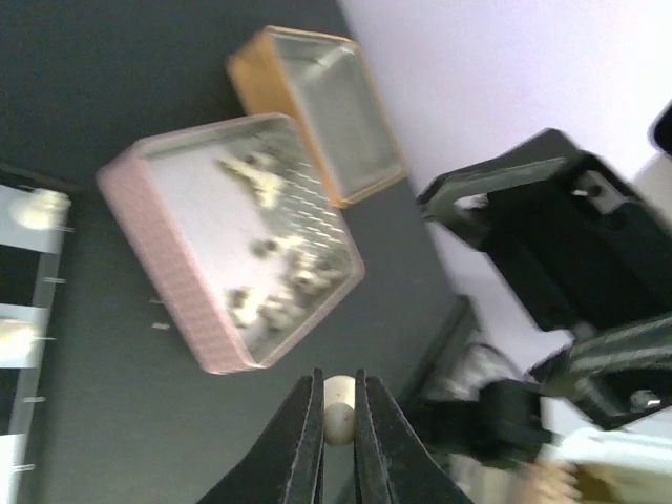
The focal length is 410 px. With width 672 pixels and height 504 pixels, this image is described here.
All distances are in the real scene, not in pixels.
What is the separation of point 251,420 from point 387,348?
228 millimetres

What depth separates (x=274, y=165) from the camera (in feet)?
1.358

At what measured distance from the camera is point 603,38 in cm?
55.5

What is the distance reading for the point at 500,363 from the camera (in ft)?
2.518

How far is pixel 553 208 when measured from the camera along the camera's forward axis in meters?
0.191

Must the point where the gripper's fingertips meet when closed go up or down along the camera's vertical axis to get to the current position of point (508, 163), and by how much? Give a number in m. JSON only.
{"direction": "up", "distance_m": 0.069}

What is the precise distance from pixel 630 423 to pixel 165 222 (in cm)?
26.0

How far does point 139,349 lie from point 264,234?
0.505 ft

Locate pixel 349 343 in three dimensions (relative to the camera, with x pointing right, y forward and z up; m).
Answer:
(0.013, 0.454, -0.098)

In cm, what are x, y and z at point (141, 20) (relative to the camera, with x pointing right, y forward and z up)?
(-16.3, 33.7, 19.4)

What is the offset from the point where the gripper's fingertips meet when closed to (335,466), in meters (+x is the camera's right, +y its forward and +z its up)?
(-0.003, 0.295, -0.169)

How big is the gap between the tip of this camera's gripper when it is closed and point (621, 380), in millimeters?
122

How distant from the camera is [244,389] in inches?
13.00

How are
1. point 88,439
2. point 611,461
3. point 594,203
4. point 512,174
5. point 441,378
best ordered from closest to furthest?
point 512,174, point 594,203, point 88,439, point 611,461, point 441,378

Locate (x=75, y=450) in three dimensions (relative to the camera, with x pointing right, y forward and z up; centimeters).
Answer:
(-14.8, 23.0, -11.1)

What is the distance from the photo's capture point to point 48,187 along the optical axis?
237 mm

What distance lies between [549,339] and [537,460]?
364mm

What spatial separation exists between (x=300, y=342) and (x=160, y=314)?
144 mm

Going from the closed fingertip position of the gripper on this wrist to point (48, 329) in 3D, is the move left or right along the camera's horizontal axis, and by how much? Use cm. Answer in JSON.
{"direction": "left", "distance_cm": 15.7}

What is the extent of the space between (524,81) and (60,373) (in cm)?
67.0

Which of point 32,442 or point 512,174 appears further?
point 32,442

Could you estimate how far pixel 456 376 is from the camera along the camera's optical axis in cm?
62.9

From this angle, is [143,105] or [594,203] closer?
[594,203]

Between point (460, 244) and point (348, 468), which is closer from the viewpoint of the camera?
point (348, 468)

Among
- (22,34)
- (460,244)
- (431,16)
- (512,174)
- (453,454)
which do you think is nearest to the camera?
(512,174)

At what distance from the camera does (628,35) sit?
0.542 meters

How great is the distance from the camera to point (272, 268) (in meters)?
0.385
